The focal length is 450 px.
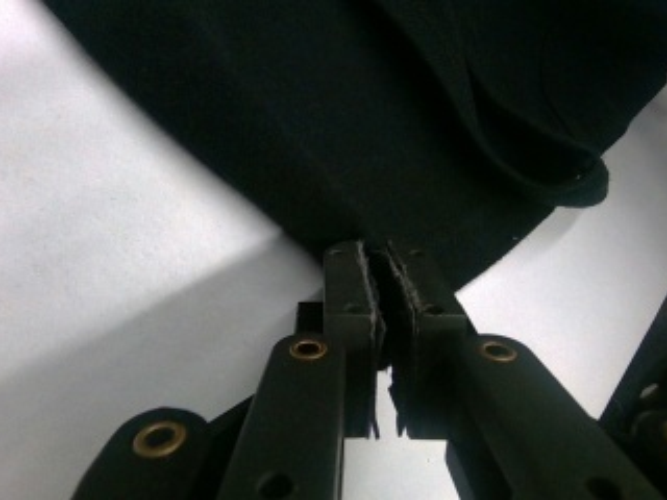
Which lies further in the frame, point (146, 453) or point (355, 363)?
point (355, 363)

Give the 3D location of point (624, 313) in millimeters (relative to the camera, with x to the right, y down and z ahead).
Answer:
(118, 26, 182)

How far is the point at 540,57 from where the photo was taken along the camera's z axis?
0.599 feet

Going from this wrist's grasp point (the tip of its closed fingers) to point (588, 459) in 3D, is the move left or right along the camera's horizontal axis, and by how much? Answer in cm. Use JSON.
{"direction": "right", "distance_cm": 1.9}

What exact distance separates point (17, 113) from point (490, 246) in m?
0.125

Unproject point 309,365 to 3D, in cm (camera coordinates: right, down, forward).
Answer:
(-0.4, 1.7, 6.7)

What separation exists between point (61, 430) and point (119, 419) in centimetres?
1.0

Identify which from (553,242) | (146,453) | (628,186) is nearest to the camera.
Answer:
(146,453)

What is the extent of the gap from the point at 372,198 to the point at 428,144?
0.105 ft

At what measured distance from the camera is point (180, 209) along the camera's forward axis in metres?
0.107

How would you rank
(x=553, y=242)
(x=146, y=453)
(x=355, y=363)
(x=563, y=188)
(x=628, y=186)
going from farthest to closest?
(x=628, y=186), (x=553, y=242), (x=563, y=188), (x=355, y=363), (x=146, y=453)

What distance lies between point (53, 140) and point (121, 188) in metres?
0.017

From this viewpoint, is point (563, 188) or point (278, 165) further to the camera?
point (563, 188)

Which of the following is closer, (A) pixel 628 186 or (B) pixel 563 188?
(B) pixel 563 188

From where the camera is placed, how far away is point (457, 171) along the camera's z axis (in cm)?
13.8

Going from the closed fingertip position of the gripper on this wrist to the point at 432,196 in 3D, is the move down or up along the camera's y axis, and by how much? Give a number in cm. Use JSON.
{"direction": "up", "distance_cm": 2.3}

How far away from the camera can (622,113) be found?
201 mm

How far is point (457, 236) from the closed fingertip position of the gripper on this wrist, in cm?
3.2

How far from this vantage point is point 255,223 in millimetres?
115

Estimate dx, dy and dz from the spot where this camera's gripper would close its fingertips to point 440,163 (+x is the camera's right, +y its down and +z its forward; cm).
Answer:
(2.2, -3.3, 2.2)

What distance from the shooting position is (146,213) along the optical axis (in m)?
0.103

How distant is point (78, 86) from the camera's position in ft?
0.335

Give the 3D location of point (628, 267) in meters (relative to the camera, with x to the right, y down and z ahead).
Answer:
(0.125, 0.007, 0.191)

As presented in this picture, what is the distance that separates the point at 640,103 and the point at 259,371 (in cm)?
21.5

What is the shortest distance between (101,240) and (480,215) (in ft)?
0.339

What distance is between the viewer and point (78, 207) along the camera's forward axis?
0.319ft

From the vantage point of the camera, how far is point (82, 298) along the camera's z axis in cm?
9.4
